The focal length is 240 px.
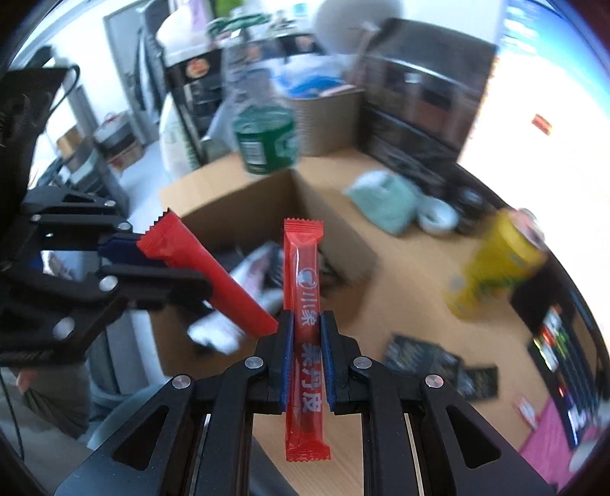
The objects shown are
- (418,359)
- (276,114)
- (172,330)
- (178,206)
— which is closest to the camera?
(172,330)

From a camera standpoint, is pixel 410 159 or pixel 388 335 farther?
pixel 410 159

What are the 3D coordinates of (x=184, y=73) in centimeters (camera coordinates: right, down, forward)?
(-24.3, -37.2, 32.0)

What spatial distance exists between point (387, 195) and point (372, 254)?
0.699 ft

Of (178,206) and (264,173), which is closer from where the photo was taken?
(264,173)

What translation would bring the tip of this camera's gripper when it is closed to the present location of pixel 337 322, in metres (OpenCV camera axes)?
(0.035, 0.034, 0.114)

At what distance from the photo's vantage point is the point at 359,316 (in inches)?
11.09

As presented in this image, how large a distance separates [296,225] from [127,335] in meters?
1.280

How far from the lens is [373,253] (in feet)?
0.630

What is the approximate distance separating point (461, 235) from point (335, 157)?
0.996 feet

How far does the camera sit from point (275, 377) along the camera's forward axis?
0.238 ft

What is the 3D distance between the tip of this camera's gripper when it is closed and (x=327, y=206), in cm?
13.5

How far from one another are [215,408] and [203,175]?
52.0cm

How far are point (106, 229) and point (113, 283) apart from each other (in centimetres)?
4.9

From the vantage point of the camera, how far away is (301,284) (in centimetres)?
11.9

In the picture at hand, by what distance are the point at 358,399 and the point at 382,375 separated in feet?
0.039

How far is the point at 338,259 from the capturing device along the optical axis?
0.872 ft

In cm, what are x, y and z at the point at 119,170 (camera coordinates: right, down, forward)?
(-205.9, -96.4, 189.6)

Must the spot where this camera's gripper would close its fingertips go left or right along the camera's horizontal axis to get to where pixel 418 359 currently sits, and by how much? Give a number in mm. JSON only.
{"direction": "right", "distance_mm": 121}

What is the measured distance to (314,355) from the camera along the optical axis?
10.4 centimetres

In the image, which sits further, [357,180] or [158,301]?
[357,180]

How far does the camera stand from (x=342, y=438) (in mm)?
200

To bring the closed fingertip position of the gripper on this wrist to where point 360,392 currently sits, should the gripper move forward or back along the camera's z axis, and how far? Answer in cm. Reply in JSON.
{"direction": "back", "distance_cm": 6.3}

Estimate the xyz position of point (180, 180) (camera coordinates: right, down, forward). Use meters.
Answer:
(-0.289, -0.179, 0.478)

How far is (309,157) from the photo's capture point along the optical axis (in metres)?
0.481

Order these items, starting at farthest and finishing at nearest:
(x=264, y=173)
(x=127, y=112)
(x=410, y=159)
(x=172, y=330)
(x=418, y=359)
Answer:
(x=127, y=112) → (x=410, y=159) → (x=264, y=173) → (x=418, y=359) → (x=172, y=330)

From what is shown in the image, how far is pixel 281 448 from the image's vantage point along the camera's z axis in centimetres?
19.7
